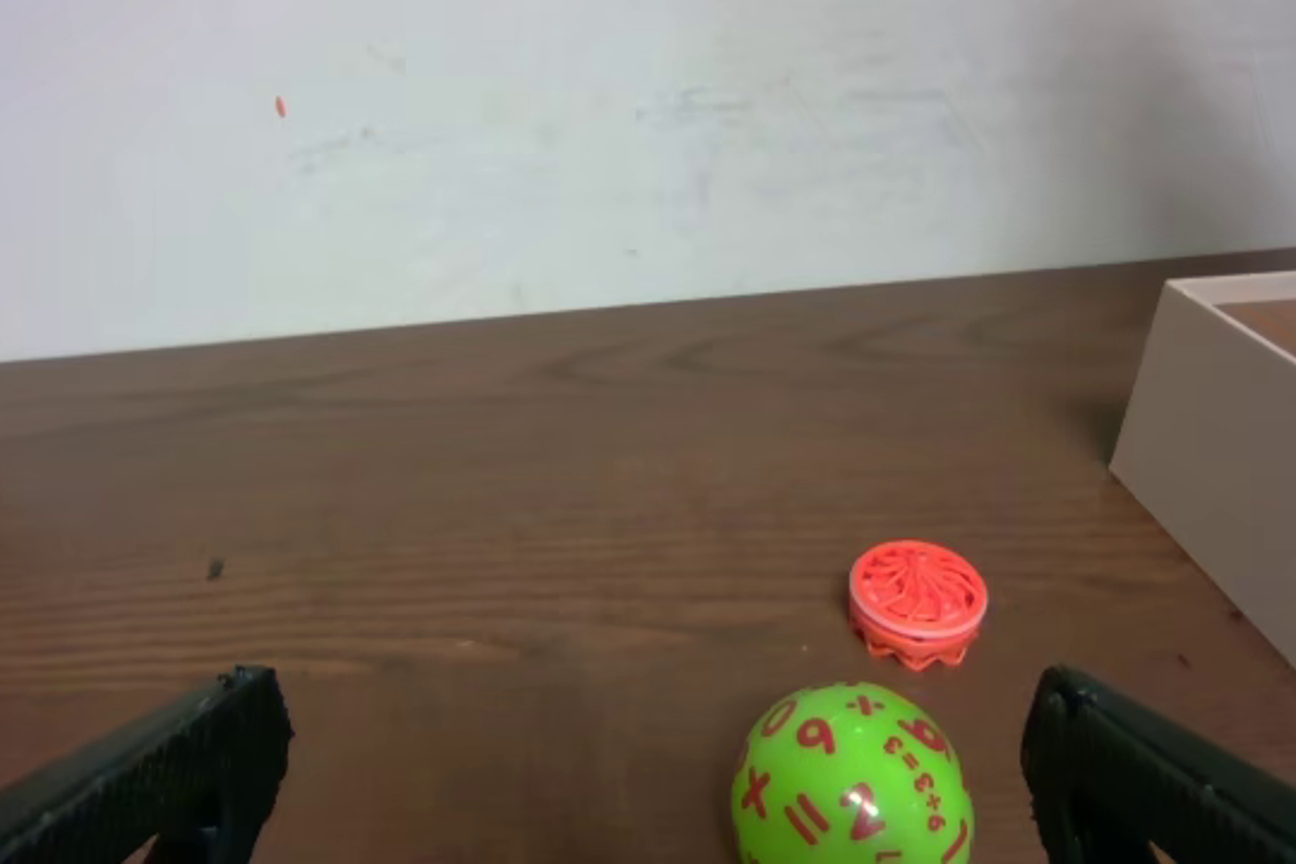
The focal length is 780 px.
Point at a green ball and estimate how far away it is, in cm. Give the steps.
Pixel: (846, 783)
Endpoints: (735, 772), (961, 772)
Span in the image = 961 - 735 = 226 px
Real span: about 6.0 cm
Depth = focal length * real span / span in the image = 780 * 6.0 / 226 = 20.7 cm
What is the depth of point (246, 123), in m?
0.518
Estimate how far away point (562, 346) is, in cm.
55.9
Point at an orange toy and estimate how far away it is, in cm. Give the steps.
Pixel: (915, 586)
Endpoints: (850, 604), (985, 604)
Span in the image = 985 - 850 = 135 px
Real span: about 5.0 cm
Depth = focal length * real span / span in the image = 780 * 5.0 / 135 = 28.9 cm
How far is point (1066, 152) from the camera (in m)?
0.555
